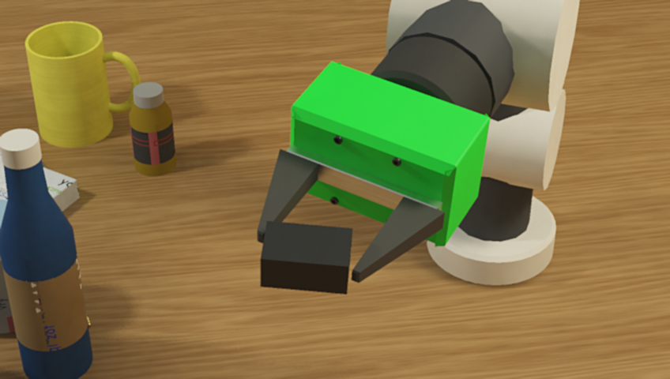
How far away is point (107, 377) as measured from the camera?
108.9 centimetres

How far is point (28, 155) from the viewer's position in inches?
37.94

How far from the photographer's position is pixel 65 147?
137.2cm

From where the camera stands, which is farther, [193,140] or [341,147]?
[193,140]

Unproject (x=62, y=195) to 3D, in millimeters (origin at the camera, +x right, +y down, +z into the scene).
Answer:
(-271, 6, 1271)

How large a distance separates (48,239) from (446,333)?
0.361m

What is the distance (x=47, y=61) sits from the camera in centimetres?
131.0

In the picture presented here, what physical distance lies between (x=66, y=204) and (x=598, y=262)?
527mm

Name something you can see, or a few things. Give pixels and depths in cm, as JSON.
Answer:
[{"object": "block", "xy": [306, 257], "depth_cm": 62.0}, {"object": "bottle", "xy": [152, 131], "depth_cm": 129.5}]

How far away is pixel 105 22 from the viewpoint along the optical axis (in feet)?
5.240

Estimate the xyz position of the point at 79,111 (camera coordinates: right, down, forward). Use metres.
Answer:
(-0.270, -0.082, 1.348)

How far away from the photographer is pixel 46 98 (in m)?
1.341

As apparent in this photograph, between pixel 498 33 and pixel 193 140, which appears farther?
pixel 193 140

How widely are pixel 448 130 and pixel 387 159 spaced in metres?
0.036

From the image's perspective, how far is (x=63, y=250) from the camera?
101.2cm

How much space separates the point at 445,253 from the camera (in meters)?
1.186

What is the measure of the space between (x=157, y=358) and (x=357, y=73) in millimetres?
490

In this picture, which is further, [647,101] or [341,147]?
[647,101]
